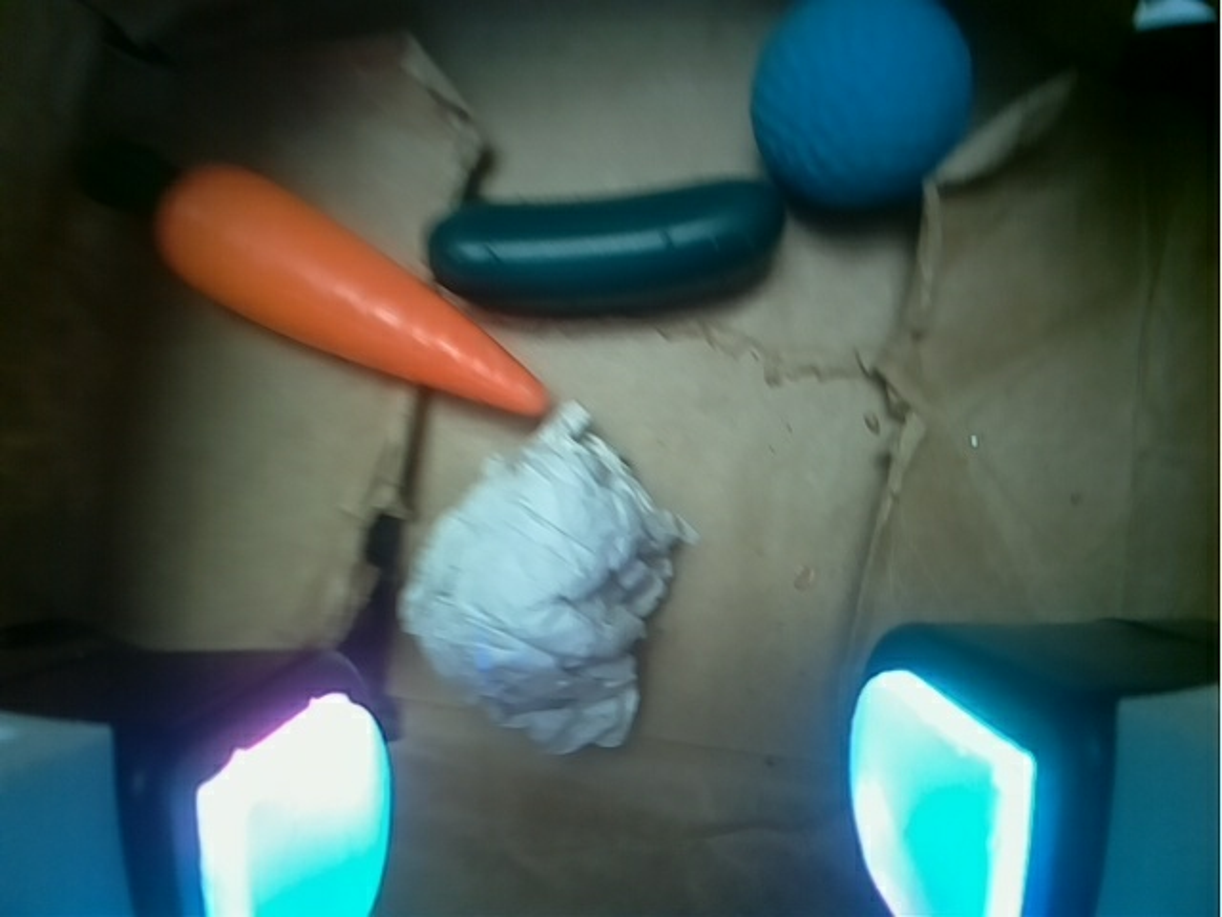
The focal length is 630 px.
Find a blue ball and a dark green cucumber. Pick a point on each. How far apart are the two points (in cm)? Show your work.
Blue ball: at (860, 96), depth ≈ 10.5 cm
Dark green cucumber: at (608, 241), depth ≈ 12.2 cm
Offset across the image ≈ 4.8 cm
Depth offset = 12.2 − 10.5 = 1.7 cm
Total distance = √(offset across the image² + depth offset²) = √(4.8² + 1.7²) = 5.1 cm
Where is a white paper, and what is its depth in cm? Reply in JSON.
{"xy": [543, 585], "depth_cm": 9.7}
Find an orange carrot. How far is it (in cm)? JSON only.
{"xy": [337, 287], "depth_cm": 12.6}
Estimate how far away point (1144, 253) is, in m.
0.118
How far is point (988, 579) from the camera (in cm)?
12.7
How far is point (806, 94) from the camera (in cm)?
10.8
